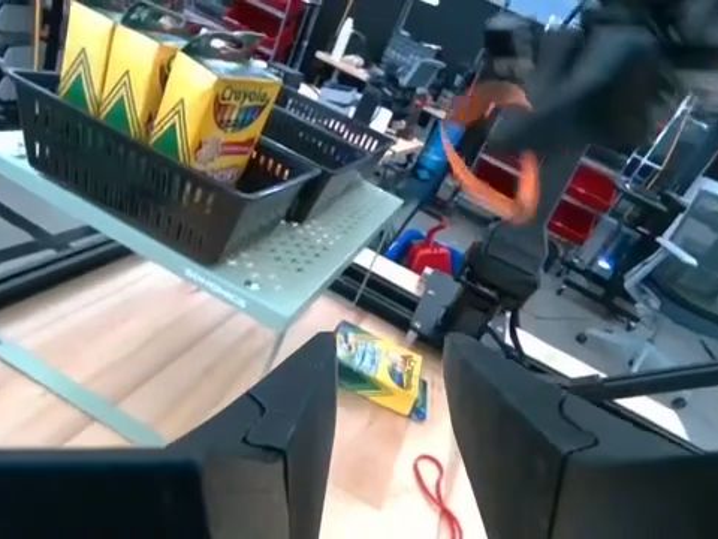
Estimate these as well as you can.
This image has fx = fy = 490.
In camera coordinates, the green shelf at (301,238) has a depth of 14.1 inches.
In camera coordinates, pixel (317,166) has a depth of 13.4 inches.
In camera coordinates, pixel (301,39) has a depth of 165.7 inches.
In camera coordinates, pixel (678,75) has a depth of 9.2 inches.
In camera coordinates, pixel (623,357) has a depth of 119.5 inches.
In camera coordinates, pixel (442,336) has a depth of 23.4 inches.
